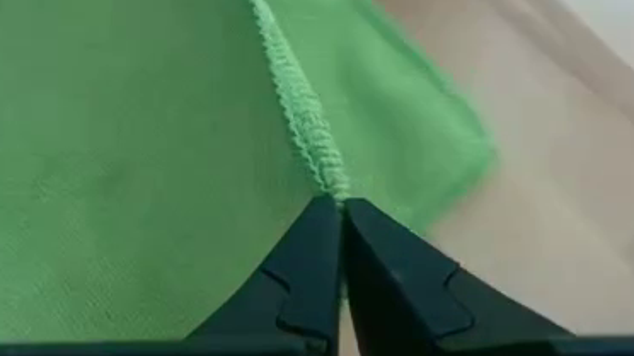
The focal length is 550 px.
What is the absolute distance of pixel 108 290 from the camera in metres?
0.179

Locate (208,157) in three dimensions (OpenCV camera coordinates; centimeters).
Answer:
(-3.6, -0.7, 18.5)

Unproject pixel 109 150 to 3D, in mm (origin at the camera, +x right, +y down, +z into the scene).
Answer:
(-70, -9, 184)

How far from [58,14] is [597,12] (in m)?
0.202

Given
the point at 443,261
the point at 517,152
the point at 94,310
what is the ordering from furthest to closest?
1. the point at 517,152
2. the point at 94,310
3. the point at 443,261

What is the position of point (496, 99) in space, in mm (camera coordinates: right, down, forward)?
(65, -29, 202)

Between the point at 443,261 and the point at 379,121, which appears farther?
the point at 379,121

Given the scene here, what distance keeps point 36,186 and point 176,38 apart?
0.069m

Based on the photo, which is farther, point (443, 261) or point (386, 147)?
point (386, 147)

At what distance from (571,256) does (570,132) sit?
0.044m

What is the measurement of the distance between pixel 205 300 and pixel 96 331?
0.035 m

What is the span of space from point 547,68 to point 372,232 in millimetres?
147

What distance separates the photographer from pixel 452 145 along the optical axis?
18.9cm

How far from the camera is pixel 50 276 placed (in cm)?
17.9

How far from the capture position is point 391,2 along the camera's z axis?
0.206 m

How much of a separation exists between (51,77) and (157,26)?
0.041 m

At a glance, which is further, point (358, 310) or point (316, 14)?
point (316, 14)

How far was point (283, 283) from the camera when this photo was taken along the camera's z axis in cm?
7.1

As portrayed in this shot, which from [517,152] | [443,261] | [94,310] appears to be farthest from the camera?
[517,152]

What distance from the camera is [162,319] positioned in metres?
0.178

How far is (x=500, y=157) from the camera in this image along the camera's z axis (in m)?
0.198

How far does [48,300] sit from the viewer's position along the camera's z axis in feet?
0.582

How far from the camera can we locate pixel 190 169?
184 mm
